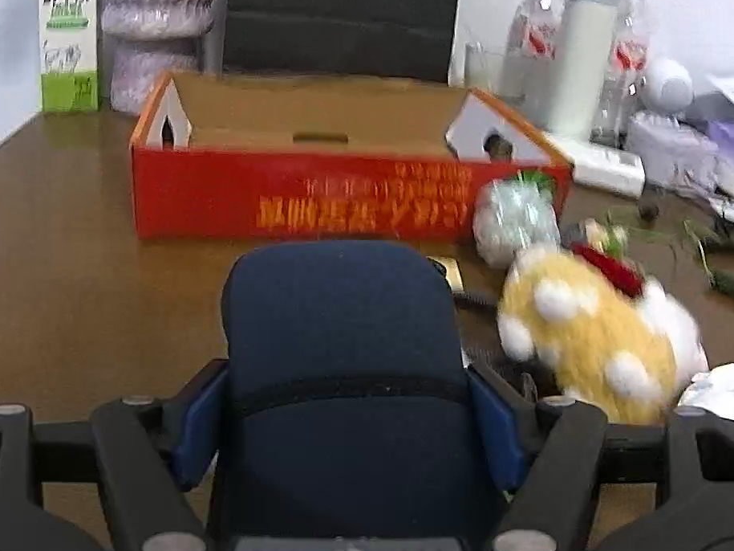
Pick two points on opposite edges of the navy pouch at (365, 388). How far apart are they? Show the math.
Actual size ≈ 5.2 cm
Edge pixels: (224, 390), (471, 388)
Size in pixels = √((471 - 224)² + (390 - 388)²) = 247 px
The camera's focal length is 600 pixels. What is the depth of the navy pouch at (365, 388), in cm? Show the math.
Distance = focal length · actual size / size in pixels = 600 · 5.2 / 247 = 12.6 cm
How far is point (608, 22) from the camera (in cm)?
61.5
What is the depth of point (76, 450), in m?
0.089
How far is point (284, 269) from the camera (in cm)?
13.5
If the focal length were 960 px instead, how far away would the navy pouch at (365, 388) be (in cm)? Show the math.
Distance = focal length · actual size / size in pixels = 960 · 5.2 / 247 = 20.2 cm
